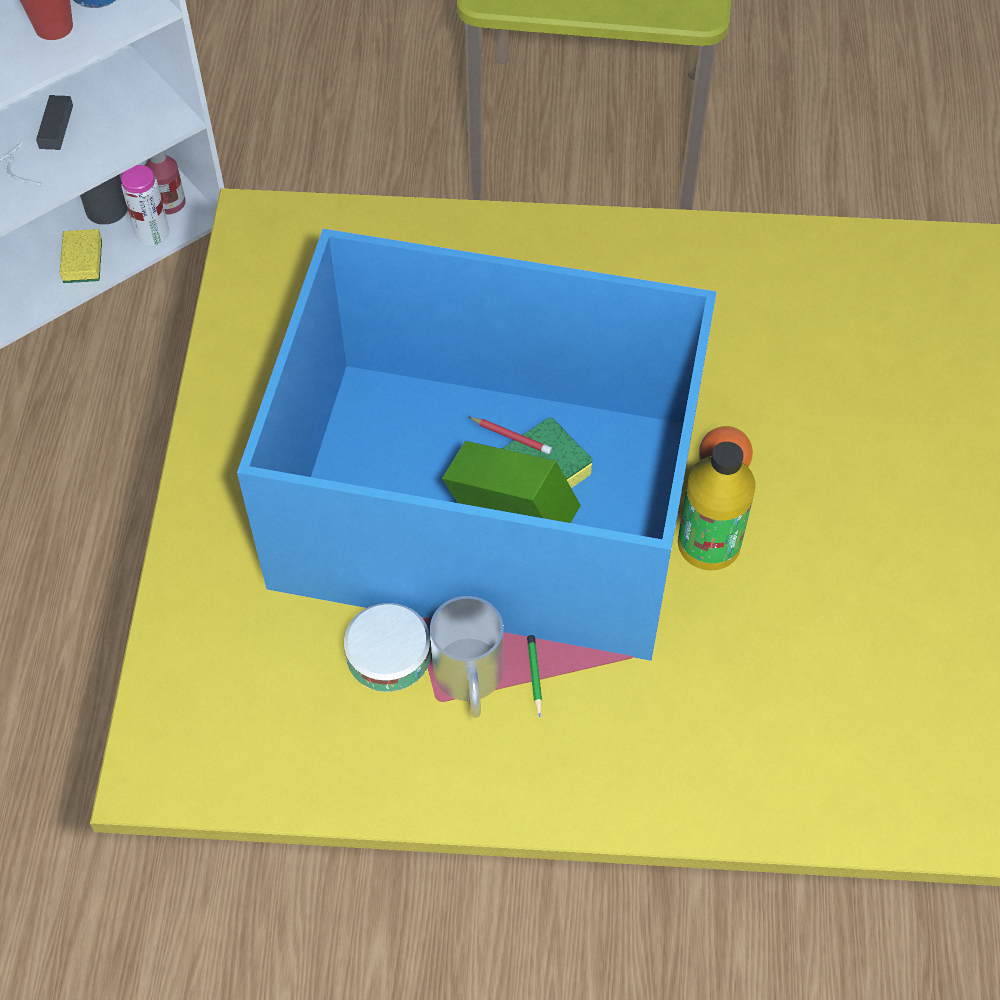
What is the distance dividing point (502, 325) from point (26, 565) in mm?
1206

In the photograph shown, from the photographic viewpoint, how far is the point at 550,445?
172.8 cm

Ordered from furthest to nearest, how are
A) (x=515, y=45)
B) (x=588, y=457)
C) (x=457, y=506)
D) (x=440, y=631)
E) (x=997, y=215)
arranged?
(x=515, y=45)
(x=997, y=215)
(x=588, y=457)
(x=440, y=631)
(x=457, y=506)

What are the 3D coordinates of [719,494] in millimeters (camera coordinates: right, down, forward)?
(213, -5, 1579)

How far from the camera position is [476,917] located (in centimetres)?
229.2

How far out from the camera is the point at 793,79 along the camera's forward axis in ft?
10.404

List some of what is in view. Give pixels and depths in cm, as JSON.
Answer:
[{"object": "mug", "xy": [467, 638], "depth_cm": 163.6}, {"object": "pen", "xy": [512, 435], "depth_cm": 172.7}]

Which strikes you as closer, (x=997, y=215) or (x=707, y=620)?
(x=707, y=620)

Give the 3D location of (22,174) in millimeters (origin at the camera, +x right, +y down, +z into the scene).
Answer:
(-792, -540, 2703)

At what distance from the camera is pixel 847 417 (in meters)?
1.787

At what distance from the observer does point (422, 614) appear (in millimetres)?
1649

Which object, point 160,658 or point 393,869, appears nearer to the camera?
point 160,658

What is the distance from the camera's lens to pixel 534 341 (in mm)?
1713

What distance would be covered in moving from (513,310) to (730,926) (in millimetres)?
1046

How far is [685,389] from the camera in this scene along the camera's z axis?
1728 millimetres

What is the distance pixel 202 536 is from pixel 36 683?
905 mm

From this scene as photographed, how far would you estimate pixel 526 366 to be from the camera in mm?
1752

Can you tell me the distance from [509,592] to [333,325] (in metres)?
0.364
